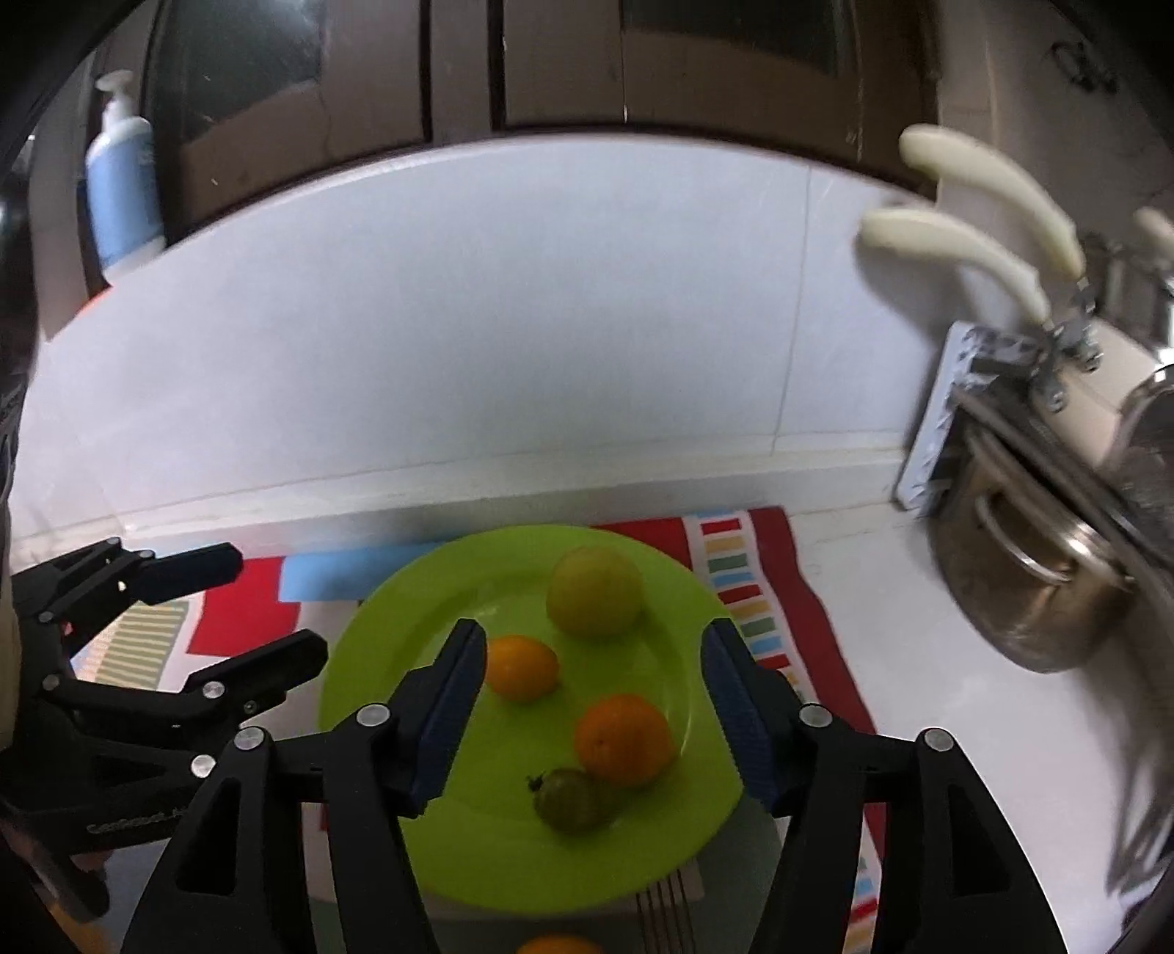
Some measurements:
The estimated distance from the small dark green fruit near column 571, row 800 to the yellow-green round fruit near column 593, row 592 is 4.0 inches.
The scene depth at the small dark green fruit near column 571, row 800 is 5.9 inches.
The distance from the camera to the yellow-green round fruit near column 593, row 592 is 8.6 inches.
The yellow-green round fruit near column 593, row 592 is approximately 2.0 inches in width.
